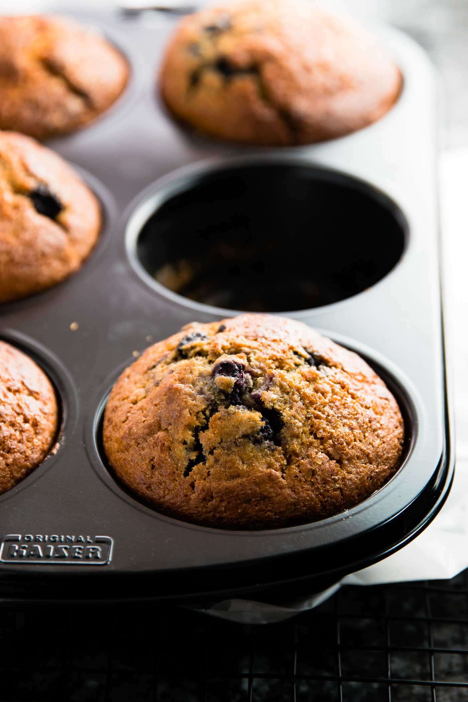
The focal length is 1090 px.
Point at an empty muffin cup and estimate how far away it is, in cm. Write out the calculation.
Location: (266, 236)
Opposite edges: (127, 240), (405, 236)
Span in the image = √((405 − 127)² + (240 − 236)²) = 278 px
Real span ≈ 7.9 cm
Distance from the camera = focal length × real span ÷ span in the image = 1090 × 7.9 ÷ 278 = 31.0 cm
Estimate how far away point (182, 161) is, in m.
0.299
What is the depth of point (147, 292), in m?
0.262
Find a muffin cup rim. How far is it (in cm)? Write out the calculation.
Location: (367, 503)
Opposite edges: (95, 469), (424, 427)
Span in the image = √((424 − 95)² + (469 − 427)²) = 332 px
Real span ≈ 7.1 cm
Distance from the camera = focal length × real span ÷ span in the image = 1090 × 7.1 ÷ 332 = 23.3 cm
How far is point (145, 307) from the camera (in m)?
0.258
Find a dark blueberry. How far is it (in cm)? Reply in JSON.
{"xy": [236, 373], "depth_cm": 22.2}
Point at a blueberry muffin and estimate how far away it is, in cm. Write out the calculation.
Location: (252, 424)
Opposite edges: (105, 420), (402, 430)
Span in the image = √((402 − 105)² + (430 − 420)²) = 297 px
Real span ≈ 6.1 cm
Distance from the camera = focal length × real span ÷ span in the image = 1090 × 6.1 ÷ 297 = 22.4 cm
